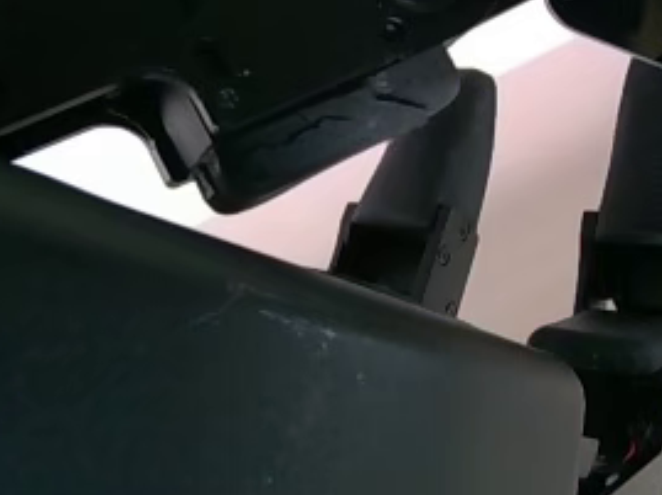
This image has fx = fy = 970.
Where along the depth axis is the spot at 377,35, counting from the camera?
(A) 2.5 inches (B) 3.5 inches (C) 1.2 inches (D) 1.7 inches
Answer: B
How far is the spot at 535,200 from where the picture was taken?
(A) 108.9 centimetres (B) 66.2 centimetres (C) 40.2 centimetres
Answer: A
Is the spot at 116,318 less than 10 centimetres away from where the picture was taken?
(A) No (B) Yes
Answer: B
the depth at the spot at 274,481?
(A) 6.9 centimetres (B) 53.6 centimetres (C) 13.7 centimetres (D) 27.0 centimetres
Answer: A
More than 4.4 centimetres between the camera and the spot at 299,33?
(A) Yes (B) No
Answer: A
